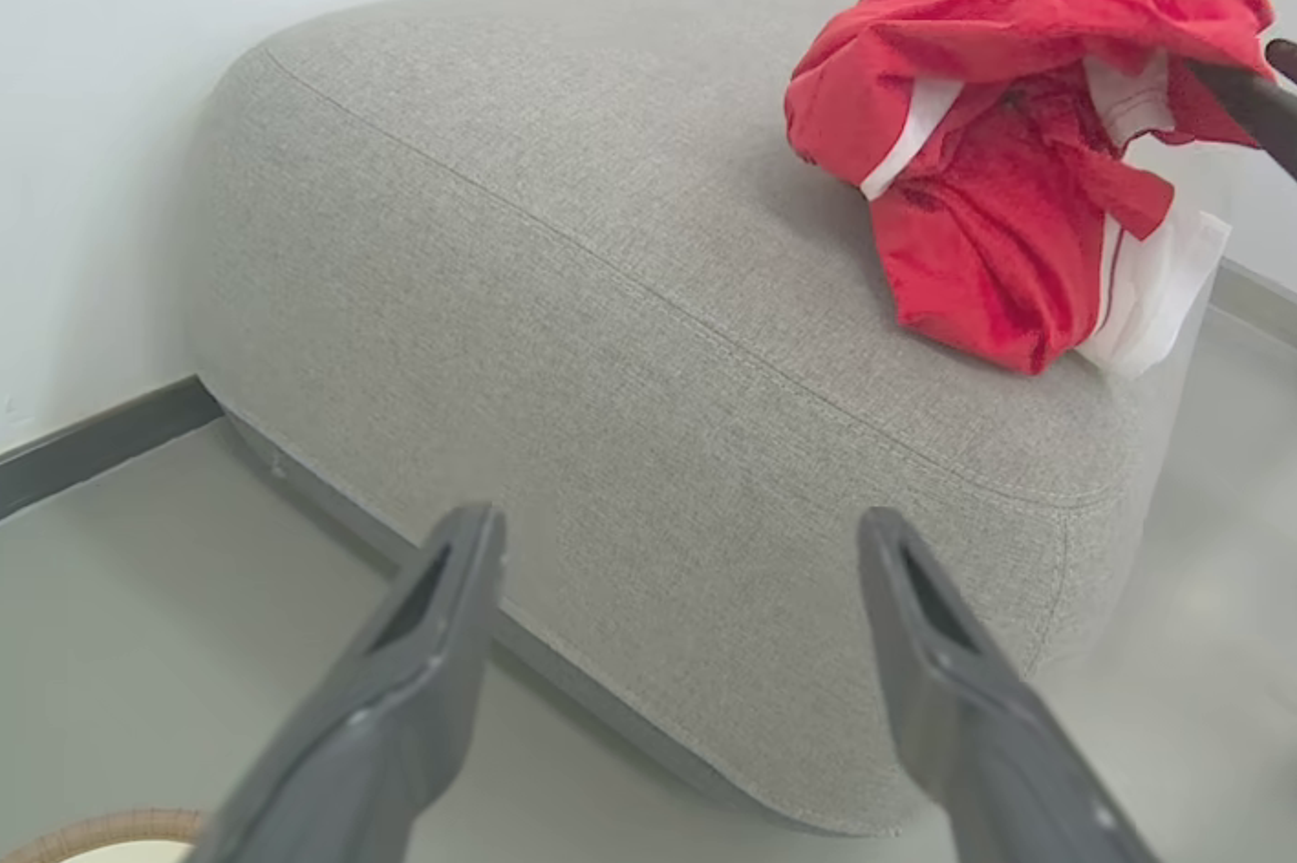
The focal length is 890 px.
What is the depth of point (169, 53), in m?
0.50
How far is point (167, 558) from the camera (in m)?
0.60
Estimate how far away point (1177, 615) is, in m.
0.88
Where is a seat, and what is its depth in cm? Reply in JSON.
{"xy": [557, 222], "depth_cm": 41.7}
